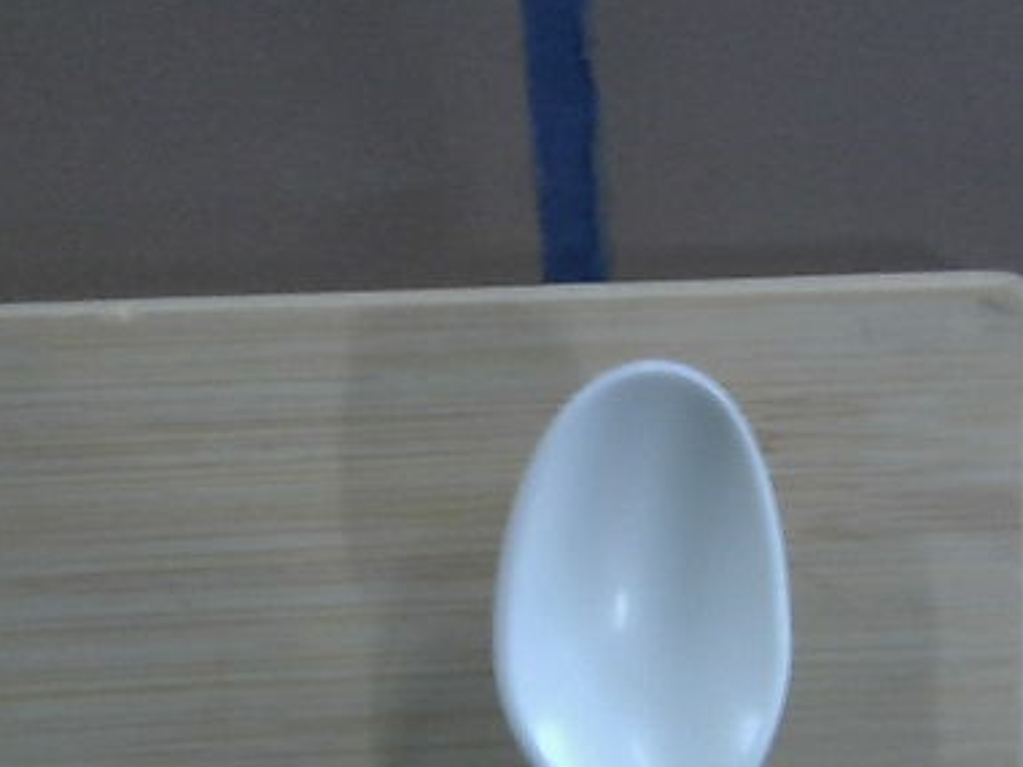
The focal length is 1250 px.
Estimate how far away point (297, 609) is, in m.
0.17
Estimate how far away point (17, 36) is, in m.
0.17
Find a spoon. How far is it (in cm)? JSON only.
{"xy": [642, 593], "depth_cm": 14.4}
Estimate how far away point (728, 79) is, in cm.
17.3
